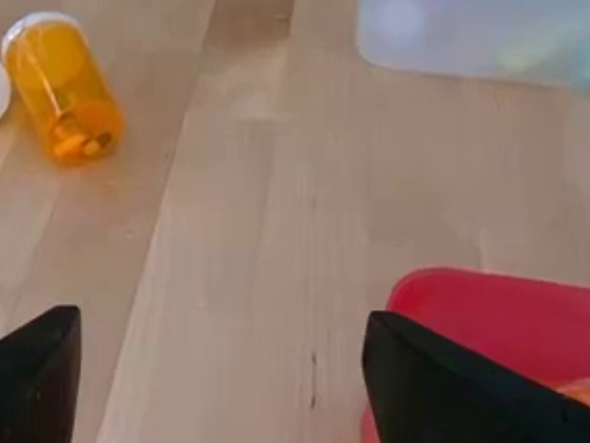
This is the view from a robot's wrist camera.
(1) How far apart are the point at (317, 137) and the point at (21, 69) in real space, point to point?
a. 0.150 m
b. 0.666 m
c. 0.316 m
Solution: a
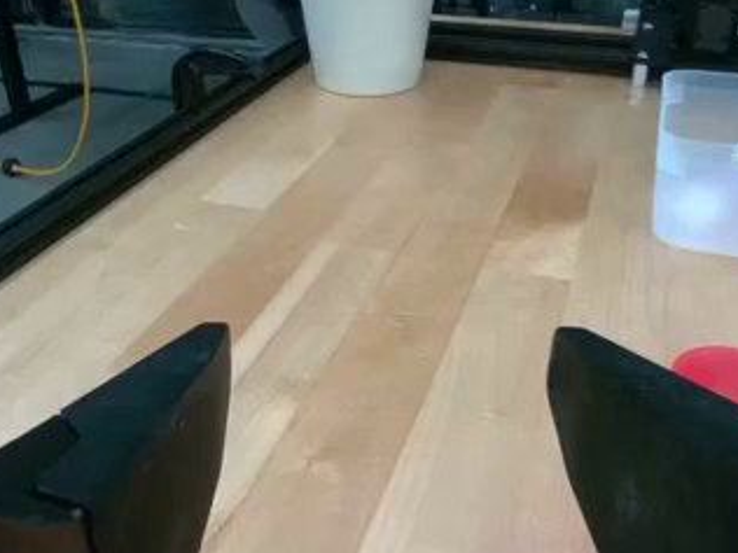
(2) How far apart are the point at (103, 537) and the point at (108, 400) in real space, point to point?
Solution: 0.018 m.
